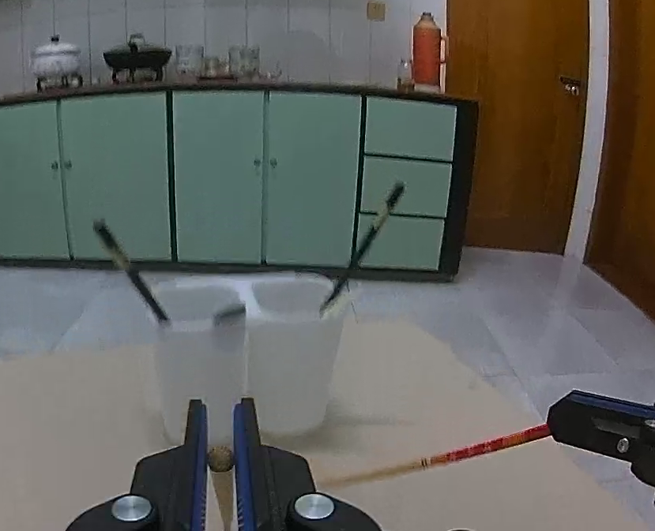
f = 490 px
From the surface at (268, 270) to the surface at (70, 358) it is 1.52m.
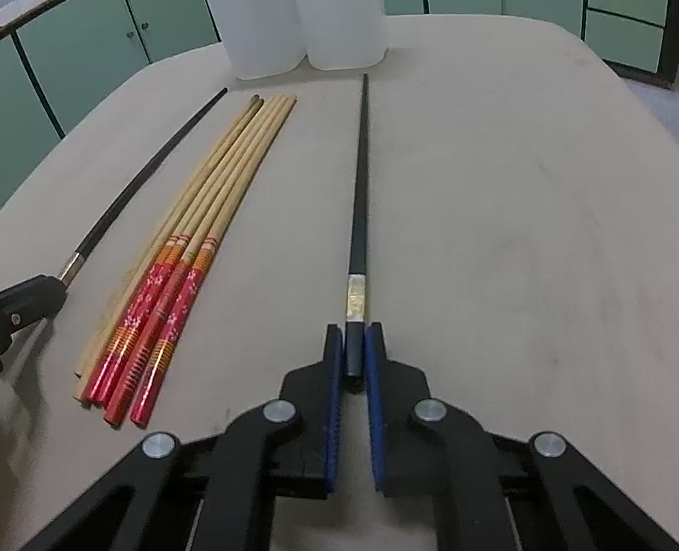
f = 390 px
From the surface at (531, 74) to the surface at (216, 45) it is 0.40m.
